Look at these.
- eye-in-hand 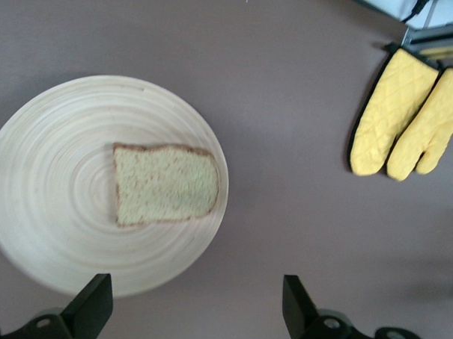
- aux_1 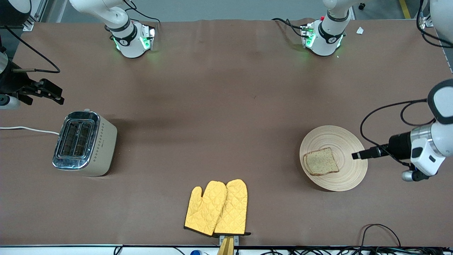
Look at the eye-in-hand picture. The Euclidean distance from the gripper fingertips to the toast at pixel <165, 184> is 252 millimetres.
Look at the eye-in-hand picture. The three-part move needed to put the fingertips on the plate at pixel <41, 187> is 212 millimetres left, 37 millimetres up and 206 millimetres forward.
